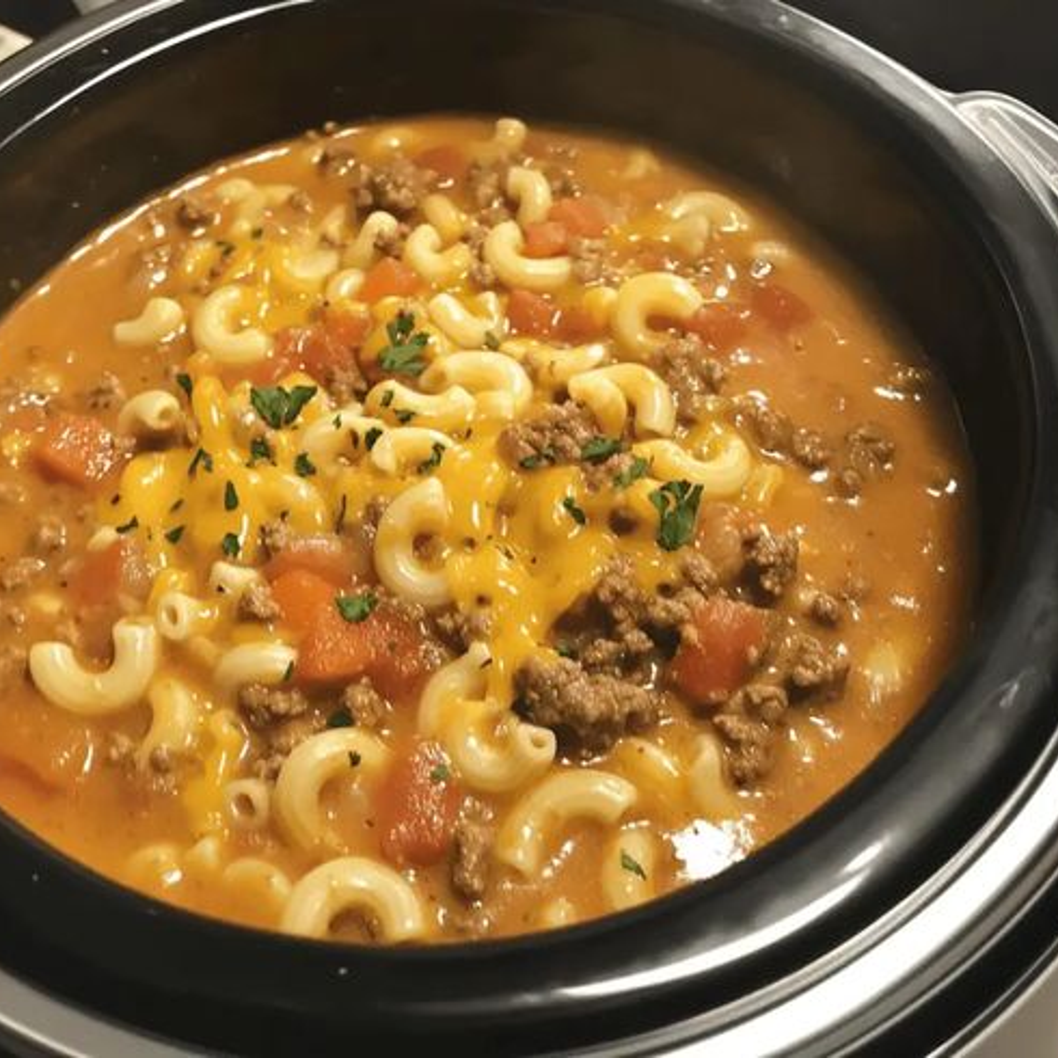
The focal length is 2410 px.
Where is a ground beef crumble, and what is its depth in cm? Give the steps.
Location: (584, 702)
Opposite edges: (514, 685), (655, 720)
Size in the image = √((655 − 514)² + (720 − 685)²) = 145 px
Actual size ≈ 2.7 cm
Depth = focal length × actual size / size in the image = 2410 × 2.7 / 145 = 44.9 cm
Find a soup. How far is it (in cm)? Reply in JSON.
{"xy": [432, 532], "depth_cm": 47.3}
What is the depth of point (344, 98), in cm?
56.7
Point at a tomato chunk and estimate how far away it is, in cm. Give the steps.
Location: (417, 806)
Opposite edges: (409, 862), (430, 743)
Size in the image = √((430 − 409)² + (862 − 743)²) = 121 px
Actual size ≈ 2.2 cm
Depth = focal length × actual size / size in the image = 2410 × 2.2 / 121 = 43.8 cm
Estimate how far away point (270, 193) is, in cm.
56.3
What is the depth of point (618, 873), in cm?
43.3
